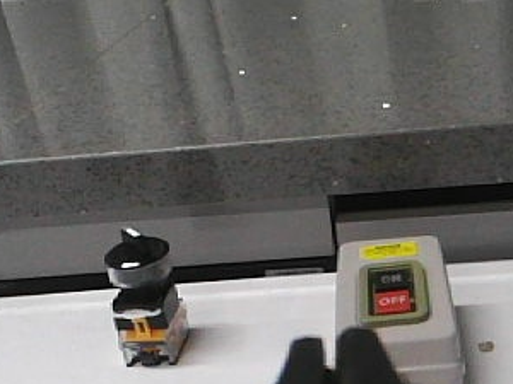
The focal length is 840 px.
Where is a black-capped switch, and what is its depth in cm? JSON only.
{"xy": [146, 299], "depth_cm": 45.0}
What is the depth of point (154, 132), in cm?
54.5
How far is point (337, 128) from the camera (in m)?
0.51
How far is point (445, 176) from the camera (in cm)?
50.3
